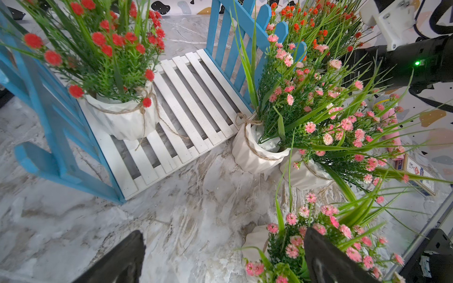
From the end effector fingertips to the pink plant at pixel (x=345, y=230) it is 11cm.
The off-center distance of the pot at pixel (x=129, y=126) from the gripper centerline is 13cm to the left.
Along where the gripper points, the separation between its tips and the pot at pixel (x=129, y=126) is 15cm.
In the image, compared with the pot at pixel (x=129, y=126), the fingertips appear lower.
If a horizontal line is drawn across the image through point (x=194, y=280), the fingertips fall above it.
